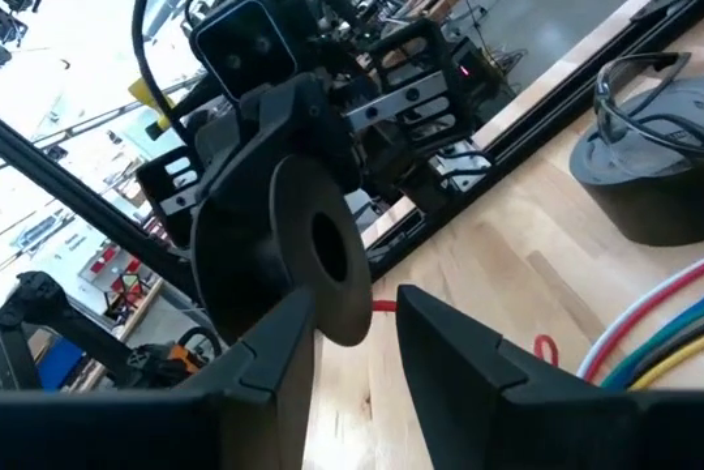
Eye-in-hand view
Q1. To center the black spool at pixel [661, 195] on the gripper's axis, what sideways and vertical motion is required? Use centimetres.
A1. 22.7 centimetres right and 2.1 centimetres down.

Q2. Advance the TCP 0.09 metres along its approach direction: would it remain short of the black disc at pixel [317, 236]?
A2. No.

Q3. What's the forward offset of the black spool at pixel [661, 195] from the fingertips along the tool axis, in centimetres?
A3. 18.0 centimetres.

